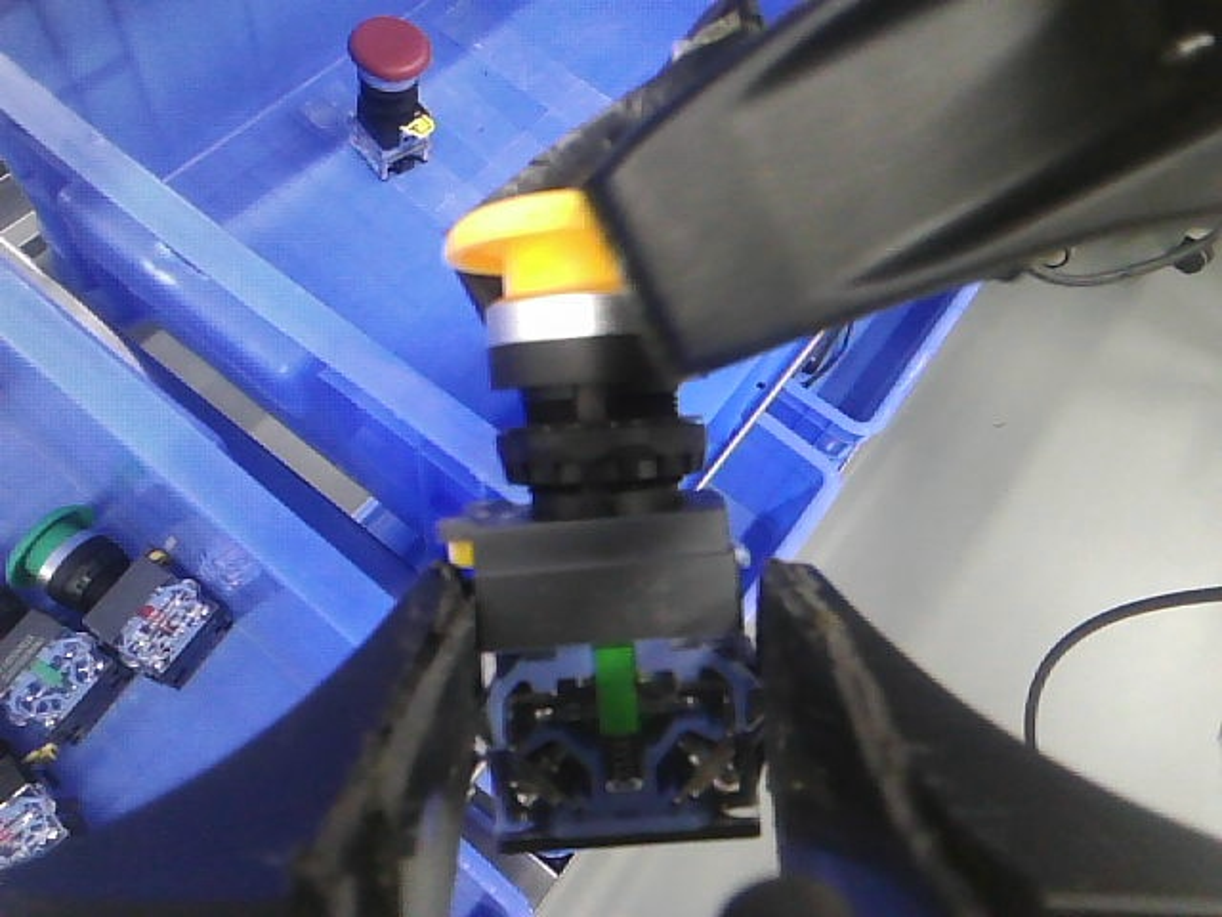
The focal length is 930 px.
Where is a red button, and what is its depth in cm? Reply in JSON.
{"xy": [388, 46], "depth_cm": 45.1}
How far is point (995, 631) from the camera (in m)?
1.248
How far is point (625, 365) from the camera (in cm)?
11.7
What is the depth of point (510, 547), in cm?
11.7
